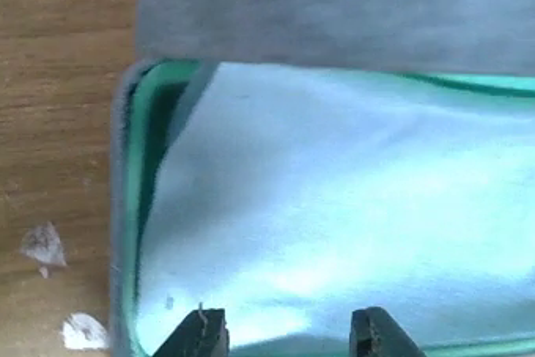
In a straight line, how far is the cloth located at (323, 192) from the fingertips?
40 mm.

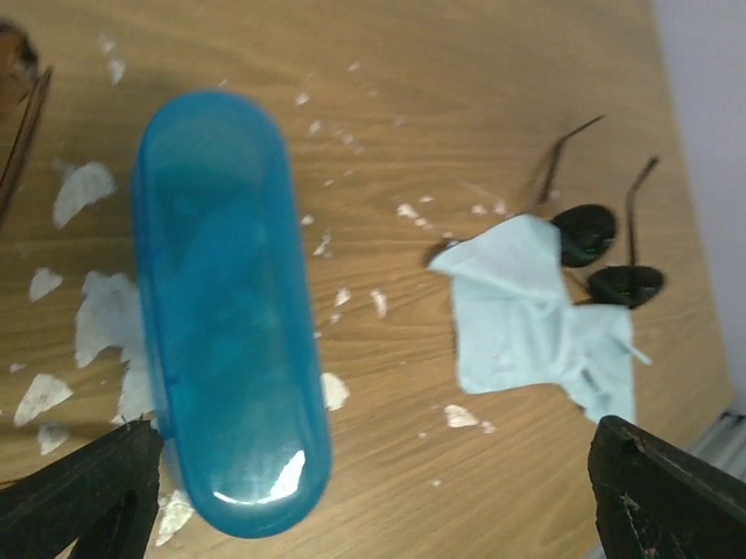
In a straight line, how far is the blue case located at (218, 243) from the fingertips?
93 mm.

